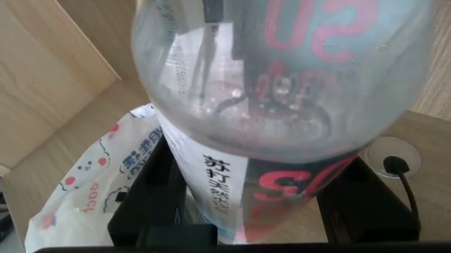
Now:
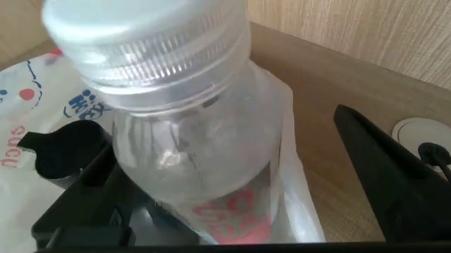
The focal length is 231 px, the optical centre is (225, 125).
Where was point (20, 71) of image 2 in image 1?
[96, 147]
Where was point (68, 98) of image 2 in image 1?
[122, 159]
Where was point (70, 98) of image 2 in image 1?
[123, 158]
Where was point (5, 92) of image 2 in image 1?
[91, 162]
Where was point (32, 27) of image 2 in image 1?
[83, 100]
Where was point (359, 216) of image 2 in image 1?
hidden
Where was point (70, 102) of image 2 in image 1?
[123, 162]
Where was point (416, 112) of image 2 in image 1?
[386, 133]
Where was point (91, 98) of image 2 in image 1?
[139, 155]
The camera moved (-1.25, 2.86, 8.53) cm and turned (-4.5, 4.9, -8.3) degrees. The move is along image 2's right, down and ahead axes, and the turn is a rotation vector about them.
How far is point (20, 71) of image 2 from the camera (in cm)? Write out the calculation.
Match in image 1: (96, 147)
Lens distortion: small
Without the rotation = (96, 147) rotated by (4.5, -4.9, 8.3) degrees = (68, 108)
Disparity in x = 68 - 20 = 48 px
Pixels from centre = 68 - 225 = -157 px
Depth = (focal length · move right - pixels from centre · move ahead) / disparity = (231 · (-1.25) - (-157) · 8.53) / 48 = (-288.75 - (-1339.21)) / 48 = 1050.46 / 48 = 21.9 cm
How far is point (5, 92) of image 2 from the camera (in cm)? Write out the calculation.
Match in image 1: (91, 162)
Lens distortion: small
Without the rotation = (91, 162) rotated by (4.5, -4.9, 8.3) degrees = (61, 123)
Disparity in x = 61 - 5 = 56 px
Pixels from centre = 61 - 225 = -164 px
Depth = (focal length · move right - pixels from centre · move ahead) / disparity = (231 · (-1.25) - (-164) · 8.53) / 56 = (-288.75 - (-1398.92)) / 56 = 1110.17 / 56 = 19.8 cm
